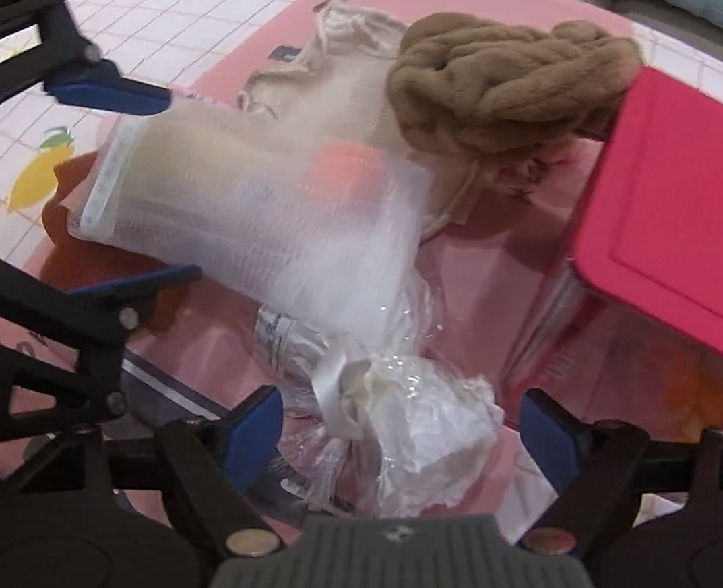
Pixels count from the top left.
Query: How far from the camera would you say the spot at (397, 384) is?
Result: Around 0.170 meters.
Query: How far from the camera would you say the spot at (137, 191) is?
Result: Around 0.211 meters.
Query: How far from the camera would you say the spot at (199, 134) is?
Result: Around 0.217 meters.
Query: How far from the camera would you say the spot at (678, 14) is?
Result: Around 0.421 meters.
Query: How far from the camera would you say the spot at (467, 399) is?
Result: Around 0.177 meters.
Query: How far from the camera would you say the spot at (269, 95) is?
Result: Around 0.283 meters.
